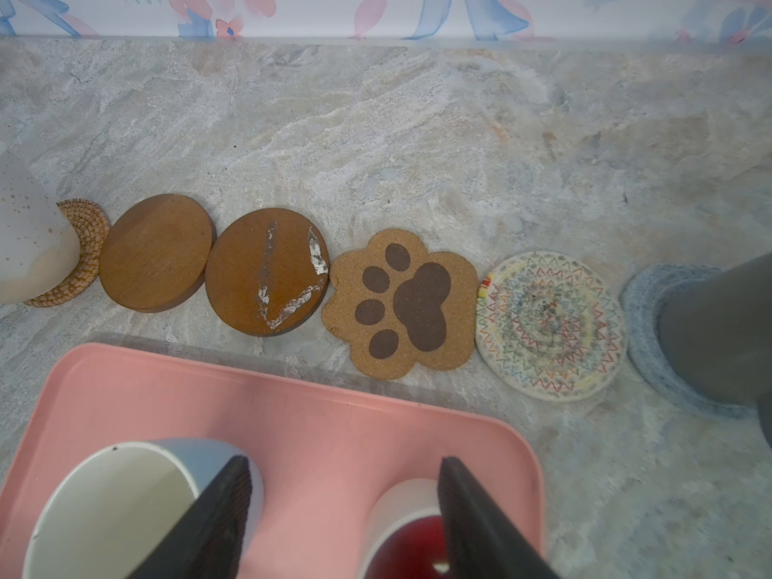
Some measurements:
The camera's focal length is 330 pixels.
Where, left or right, would the light-blue coaster seen at (641, 320) be in a top-bottom flipped copy of the picture?
[1] left
[2] right
Answer:
2
If something struck the tan rattan coaster seen at (82, 241) on its right as seen in the photo, would the tan rattan coaster seen at (82, 241) move toward the middle or the edge of the frame?
[1] the middle
[2] the edge
Answer:
2
To centre the tan rattan coaster seen at (82, 241), which direction would be counterproductive to pan, left or right?
[1] left
[2] right
Answer:
2
